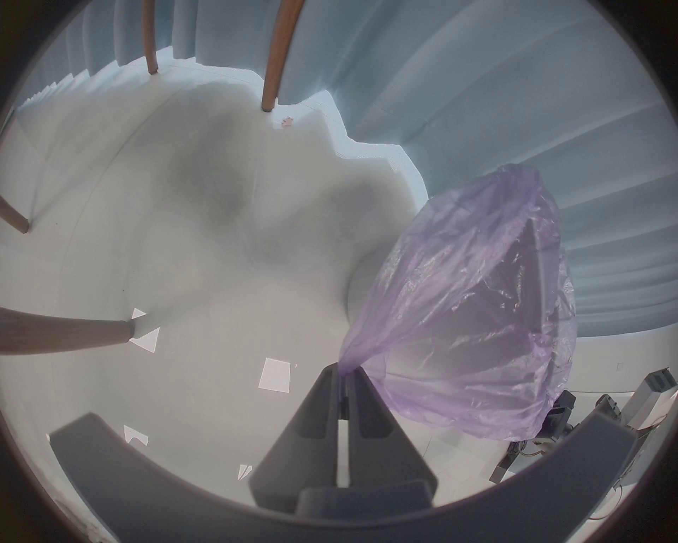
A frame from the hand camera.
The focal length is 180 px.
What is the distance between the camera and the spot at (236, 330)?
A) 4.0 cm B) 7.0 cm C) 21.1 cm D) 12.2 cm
C) 21.1 cm

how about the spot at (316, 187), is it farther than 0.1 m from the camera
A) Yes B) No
A) Yes

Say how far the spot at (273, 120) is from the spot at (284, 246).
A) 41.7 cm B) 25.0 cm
B) 25.0 cm

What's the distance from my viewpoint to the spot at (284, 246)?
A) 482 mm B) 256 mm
B) 256 mm

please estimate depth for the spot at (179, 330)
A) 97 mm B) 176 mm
B) 176 mm

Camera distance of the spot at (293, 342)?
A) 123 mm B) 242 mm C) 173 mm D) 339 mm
B) 242 mm

